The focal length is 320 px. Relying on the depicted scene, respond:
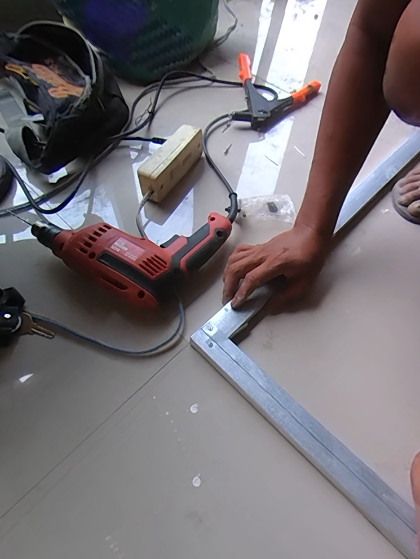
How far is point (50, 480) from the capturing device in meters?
0.329

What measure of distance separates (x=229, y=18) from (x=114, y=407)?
1.285 m

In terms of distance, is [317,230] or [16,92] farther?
[16,92]

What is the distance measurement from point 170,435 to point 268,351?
0.504ft

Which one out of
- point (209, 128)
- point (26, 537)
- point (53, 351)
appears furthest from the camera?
point (209, 128)

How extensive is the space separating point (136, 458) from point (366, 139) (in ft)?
1.547

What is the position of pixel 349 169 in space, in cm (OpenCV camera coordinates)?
(18.5, -14.6, 41.7)

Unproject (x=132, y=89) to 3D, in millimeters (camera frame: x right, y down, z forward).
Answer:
(-169, -413, 686)

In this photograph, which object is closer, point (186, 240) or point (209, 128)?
point (186, 240)

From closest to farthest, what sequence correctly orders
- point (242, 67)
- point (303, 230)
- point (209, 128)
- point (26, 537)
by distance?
point (26, 537) → point (303, 230) → point (209, 128) → point (242, 67)

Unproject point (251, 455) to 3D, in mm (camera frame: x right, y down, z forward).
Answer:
(46, 197, 354)

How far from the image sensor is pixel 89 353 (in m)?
0.397

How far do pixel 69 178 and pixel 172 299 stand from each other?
1.120 ft

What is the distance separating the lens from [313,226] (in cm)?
43.4

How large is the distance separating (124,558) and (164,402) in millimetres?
141

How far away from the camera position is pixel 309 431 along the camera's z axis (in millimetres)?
343

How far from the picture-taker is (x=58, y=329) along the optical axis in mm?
407

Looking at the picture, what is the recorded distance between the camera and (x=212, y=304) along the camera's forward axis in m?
0.450

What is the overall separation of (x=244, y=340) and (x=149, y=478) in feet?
0.622

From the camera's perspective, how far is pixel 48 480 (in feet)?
1.077

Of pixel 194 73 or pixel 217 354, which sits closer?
pixel 217 354

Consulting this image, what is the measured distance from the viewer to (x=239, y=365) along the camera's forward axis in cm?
37.9

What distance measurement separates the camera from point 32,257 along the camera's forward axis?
1.913 ft
